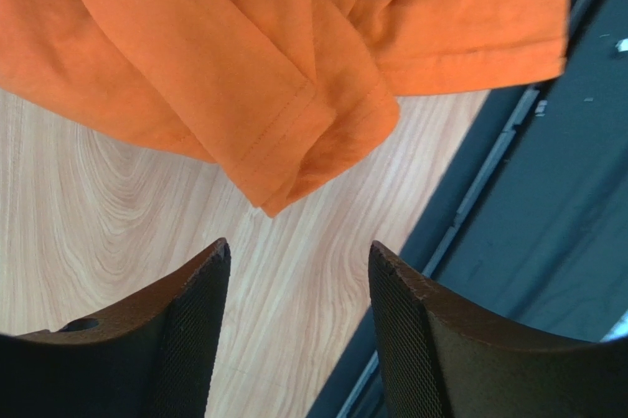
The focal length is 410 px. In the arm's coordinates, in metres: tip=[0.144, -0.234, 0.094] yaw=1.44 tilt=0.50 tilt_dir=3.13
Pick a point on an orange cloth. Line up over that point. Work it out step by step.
Orange cloth: pixel (237, 68)
Where the gripper would land: (307, 187)
Gap right in the image ≈ -0.027 m
Gap up in the image ≈ 0.061 m
Image right, in the arm's axes = (cos(yaw), sin(yaw)) = (cos(1.44), sin(1.44)) = (0.130, 0.991)
Image up, in the arm's axes = (-sin(yaw), cos(yaw)) = (-0.991, 0.130)
Move = gap right × image right + gap up × image up = -0.027 × (0.130, 0.991) + 0.061 × (-0.991, 0.130) = (-0.064, -0.019) m
New position = tip + move = (0.144, -0.234) + (-0.064, -0.019) = (0.080, -0.253) m
Length of the move = √((-0.064)² + (-0.019)²) = 0.067 m
Already lined up (within 0.02 m)? 0.067 ≥ 0.02, so no
